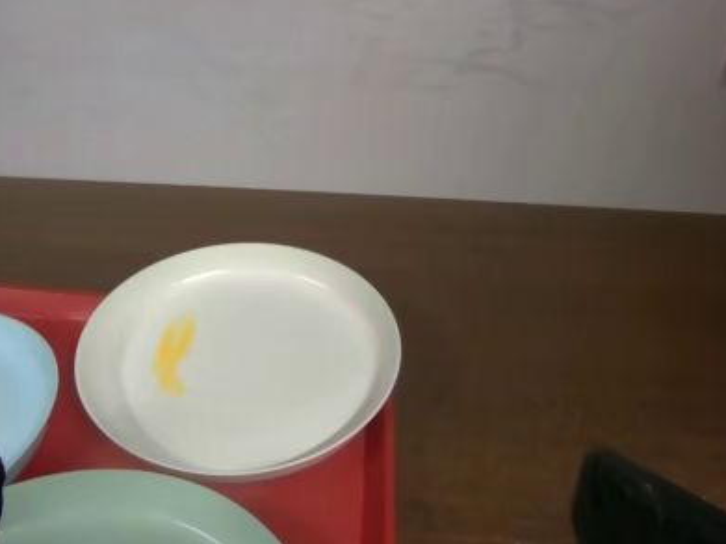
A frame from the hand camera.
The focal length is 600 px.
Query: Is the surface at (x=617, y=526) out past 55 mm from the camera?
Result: Yes
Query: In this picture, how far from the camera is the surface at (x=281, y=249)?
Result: 421 mm
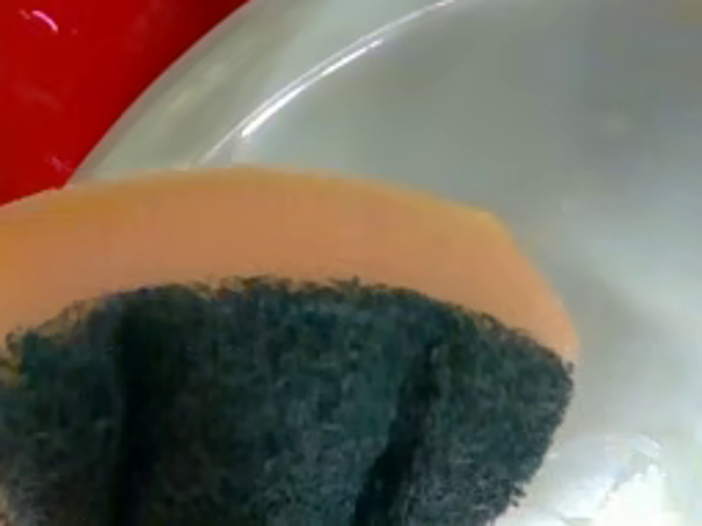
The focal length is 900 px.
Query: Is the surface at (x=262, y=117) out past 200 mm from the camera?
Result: No
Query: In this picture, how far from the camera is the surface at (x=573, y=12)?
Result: 117 mm
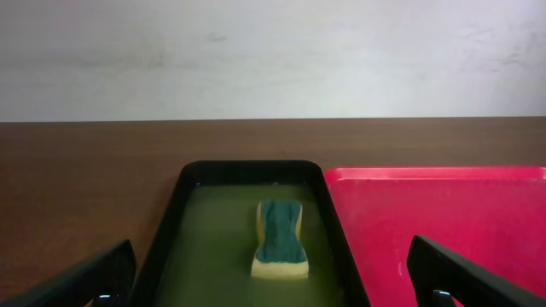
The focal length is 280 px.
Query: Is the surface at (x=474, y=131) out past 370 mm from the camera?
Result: Yes
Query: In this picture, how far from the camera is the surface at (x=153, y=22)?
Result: 520 mm
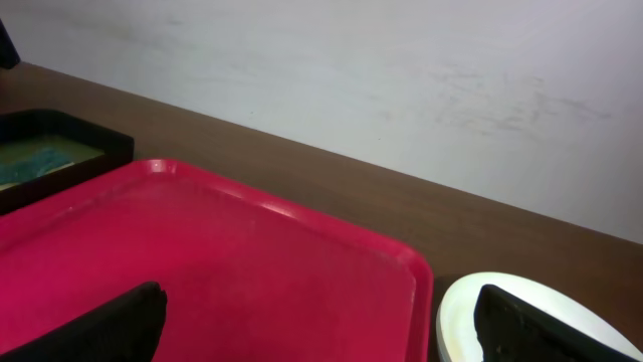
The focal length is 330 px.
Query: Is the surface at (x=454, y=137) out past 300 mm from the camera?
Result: Yes
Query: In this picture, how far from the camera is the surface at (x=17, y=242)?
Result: 309 mm
